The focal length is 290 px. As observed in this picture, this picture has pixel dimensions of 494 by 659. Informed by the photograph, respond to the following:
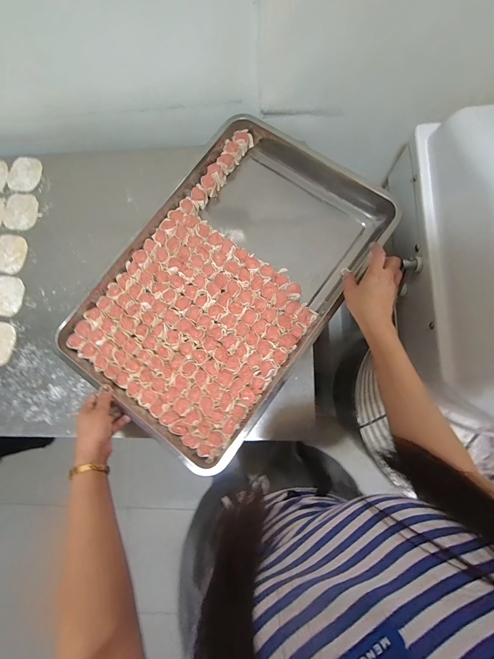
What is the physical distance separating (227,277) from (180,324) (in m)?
0.123

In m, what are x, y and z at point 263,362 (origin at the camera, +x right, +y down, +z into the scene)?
(0.028, 0.058, 0.501)

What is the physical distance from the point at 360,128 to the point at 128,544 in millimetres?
1580

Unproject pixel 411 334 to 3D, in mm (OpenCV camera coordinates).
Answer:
(335, 10, 581)

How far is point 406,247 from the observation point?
57.9 centimetres

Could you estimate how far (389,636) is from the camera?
6.00 inches

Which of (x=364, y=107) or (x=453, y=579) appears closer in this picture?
(x=453, y=579)

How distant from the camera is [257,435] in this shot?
513 millimetres

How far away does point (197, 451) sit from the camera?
48.2 cm

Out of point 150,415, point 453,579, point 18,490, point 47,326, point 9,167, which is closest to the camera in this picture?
point 453,579

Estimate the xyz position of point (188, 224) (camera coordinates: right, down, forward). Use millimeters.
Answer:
(-113, -205, 558)

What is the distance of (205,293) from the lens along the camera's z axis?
53.6 centimetres

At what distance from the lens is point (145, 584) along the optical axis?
1.081 meters

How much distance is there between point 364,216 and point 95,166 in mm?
606

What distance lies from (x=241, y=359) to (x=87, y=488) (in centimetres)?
28.6

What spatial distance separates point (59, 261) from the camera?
589 mm

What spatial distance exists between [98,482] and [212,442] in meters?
0.174

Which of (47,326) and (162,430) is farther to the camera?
(47,326)

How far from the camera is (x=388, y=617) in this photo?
0.161 m

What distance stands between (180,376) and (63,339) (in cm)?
22.8

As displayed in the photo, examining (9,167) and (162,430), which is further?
(9,167)

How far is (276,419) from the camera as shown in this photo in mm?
523

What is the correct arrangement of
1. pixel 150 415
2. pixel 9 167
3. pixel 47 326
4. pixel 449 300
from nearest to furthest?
pixel 449 300, pixel 150 415, pixel 47 326, pixel 9 167
